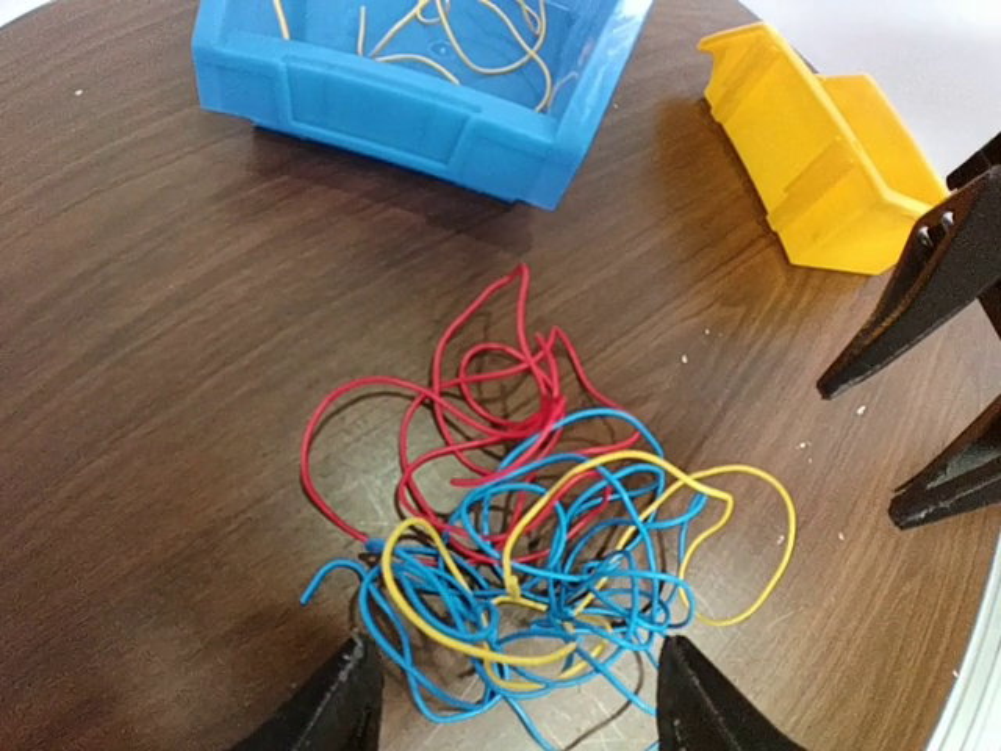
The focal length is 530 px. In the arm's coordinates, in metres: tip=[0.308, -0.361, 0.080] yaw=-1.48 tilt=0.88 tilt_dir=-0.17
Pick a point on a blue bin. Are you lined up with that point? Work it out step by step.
Blue bin: pixel (474, 133)
Going straight down, the gripper lands at: (460, 644)
Offset right in the picture ≈ -0.013 m, after correcting for the viewing angle (in raw pixels, the point is right of the landing spot)
Offset up in the picture ≈ 0.159 m
Picture right, in the arm's axes = (cos(yaw), sin(yaw)) = (cos(-1.48), sin(-1.48)) = (0.091, -0.996)
Picture up, in the arm's axes = (-sin(yaw), cos(yaw)) = (0.996, 0.091)
Move = offset right * picture right + offset up * picture up = -0.013 * (0.091, -0.996) + 0.159 * (0.996, 0.091) = (0.157, 0.027) m
New position = tip + move = (0.308, -0.361) + (0.157, 0.027) = (0.465, -0.334) m
Distance to move = sqrt(0.157^2 + 0.027^2) = 0.159 m
Lined up (within 0.02 m)? 0.159 >= 0.02, so no
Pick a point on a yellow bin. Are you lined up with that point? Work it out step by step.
Yellow bin: pixel (842, 179)
Going straight down, the gripper lands at: (460, 644)
Offset right in the picture ≈ 0.171 m
Offset up in the picture ≈ 0.197 m
Picture right, in the arm's axes = (cos(yaw), sin(yaw)) = (cos(-1.48), sin(-1.48)) = (0.091, -0.996)
Picture up, in the arm's axes = (-sin(yaw), cos(yaw)) = (0.996, 0.091)
Move = offset right * picture right + offset up * picture up = 0.171 * (0.091, -0.996) + 0.197 * (0.996, 0.091) = (0.212, -0.152) m
New position = tip + move = (0.308, -0.361) + (0.212, -0.152) = (0.520, -0.513) m
Distance to move = sqrt(0.212^2 + (-0.152)^2) = 0.261 m
Lined up (within 0.02 m)? 0.261 >= 0.02, so no
